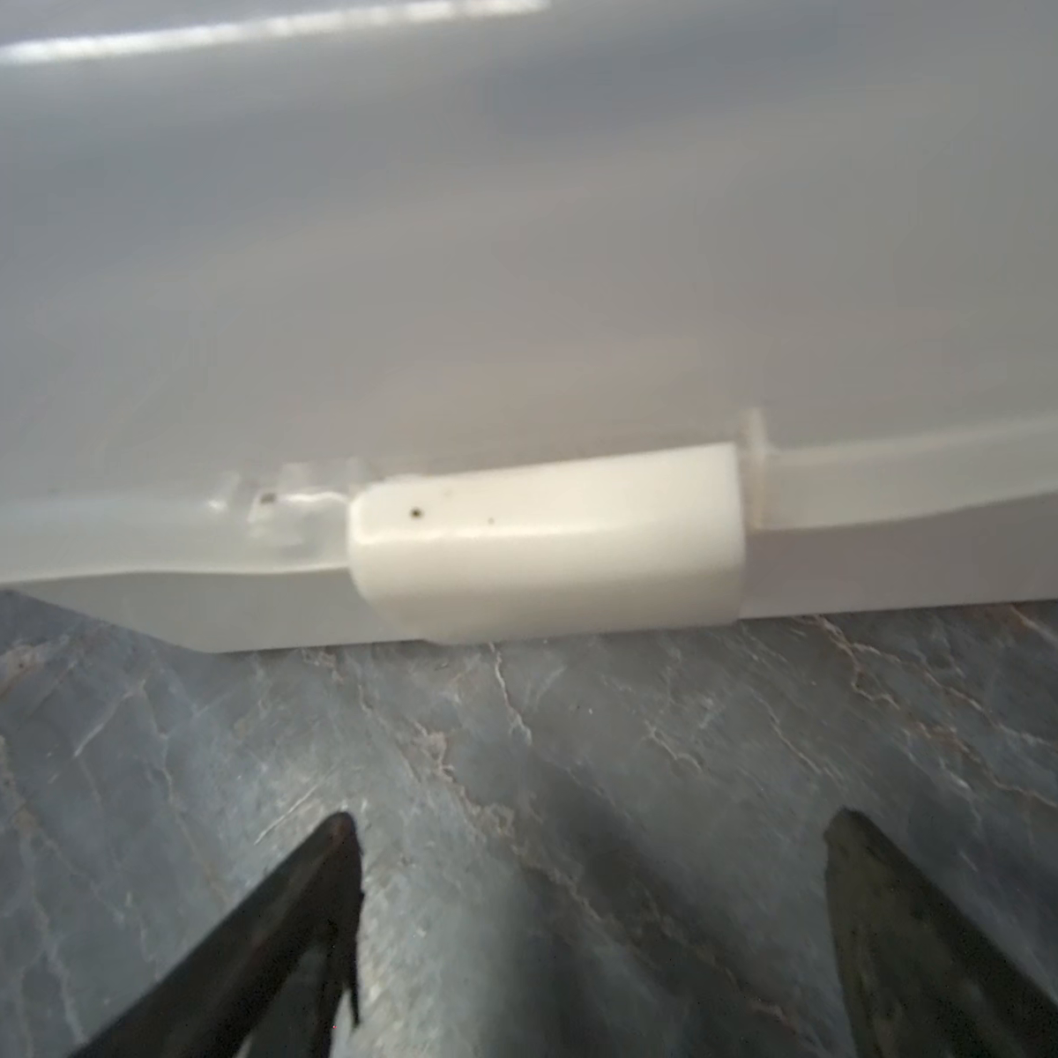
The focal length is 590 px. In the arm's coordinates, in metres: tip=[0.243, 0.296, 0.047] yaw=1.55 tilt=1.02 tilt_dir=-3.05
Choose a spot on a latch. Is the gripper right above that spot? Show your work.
Latch: pixel (547, 548)
Going straight down, the gripper lands at: (615, 868)
Gap right in the picture ~ 0.003 m
Gap up in the picture ~ 0.026 m
Picture right, in the arm's axes = (cos(yaw), sin(yaw)) = (cos(1.55), sin(1.55)) = (0.021, 1.000)
Picture up, in the arm's axes = (-sin(yaw), cos(yaw)) = (-1.000, 0.021)
Move = gap right * picture right + gap up * picture up = 0.003 * (0.021, 1.000) + 0.026 * (-1.000, 0.021) = (-0.026, 0.004) m
Target = tip + move = (0.243, 0.296) + (-0.026, 0.004) = (0.217, 0.300) m
Length of the move = sqrt((-0.026)**2 + 0.004**2) = 0.026 m
Lined up (within 0.02 m)? 0.026 >= 0.02, so no
